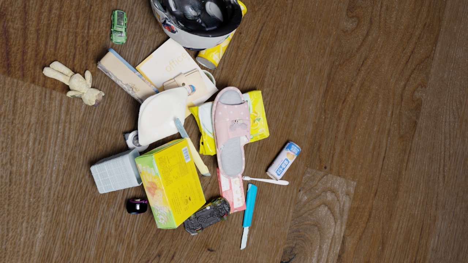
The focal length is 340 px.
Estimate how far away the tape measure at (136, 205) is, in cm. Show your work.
Edge pixels: (126, 205), (147, 205)
Real size ≈ 6.1 cm
Size in pixels = 147 − 126 = 21 px
Depth = focal length × real size ÷ size in pixels = 340 × 6.1 ÷ 21 = 98.8 cm
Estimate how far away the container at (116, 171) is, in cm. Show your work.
Edge pixels: (92, 176), (137, 167)
Real size ≈ 12.2 cm
Size in pixels = √((137 − 92)² + (176 − 167)²) = 46 px
Depth = focal length × real size ÷ size in pixels = 340 × 12.2 ÷ 46 = 90.2 cm
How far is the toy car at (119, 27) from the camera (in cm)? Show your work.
Edge pixels: (119, 10), (118, 44)
Real size ≈ 9.4 cm
Size in pixels = √((119 − 118)² + (44 − 10)²) = 34 px
Depth = focal length × real size ÷ size in pixels = 340 × 9.4 ÷ 34 = 94.0 cm
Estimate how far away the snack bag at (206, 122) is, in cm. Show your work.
Edge pixels: (199, 131), (265, 114)
Real size ≈ 21.2 cm
Size in pixels = √((265 − 199)² + (131 − 114)²) = 68 px
Depth = focal length × real size ÷ size in pixels = 340 × 21.2 ÷ 68 = 106.0 cm
